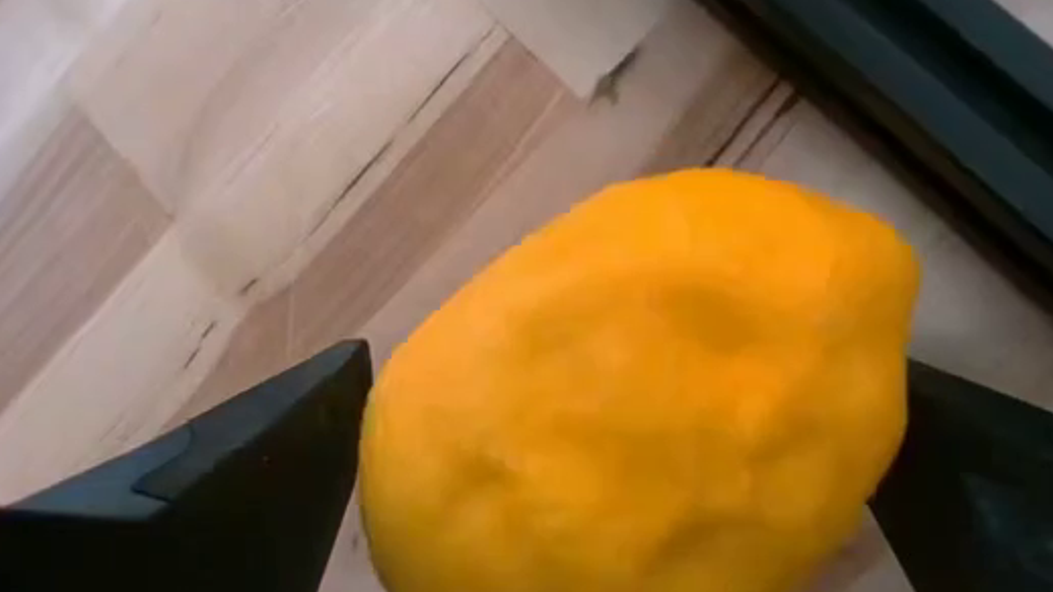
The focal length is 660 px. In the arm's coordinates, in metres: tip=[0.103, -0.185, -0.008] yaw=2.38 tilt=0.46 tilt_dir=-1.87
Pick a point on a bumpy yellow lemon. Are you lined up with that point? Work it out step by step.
Bumpy yellow lemon: at (640, 394)
Where the gripper would land: (615, 366)
Offset right in the picture ≈ 0.008 m
Offset up in the picture ≈ 0.002 m
Picture right, in the arm's axes = (cos(yaw), sin(yaw)) = (cos(2.38), sin(2.38)) = (-0.724, 0.690)
Picture up, in the arm's axes = (-sin(yaw), cos(yaw)) = (-0.690, -0.724)
Move = offset right × picture right + offset up × picture up = 0.008 × (-0.724, 0.690) + 0.002 × (-0.690, -0.724) = (-0.007, 0.004) m
Goal = tip + move = (0.103, -0.185) + (-0.007, 0.004) = (0.096, -0.181) m
Distance to move = √((-0.007)² + 0.004²) = 0.008 m
Lined up (within 0.02 m)? 0.008 < 0.02, so yes
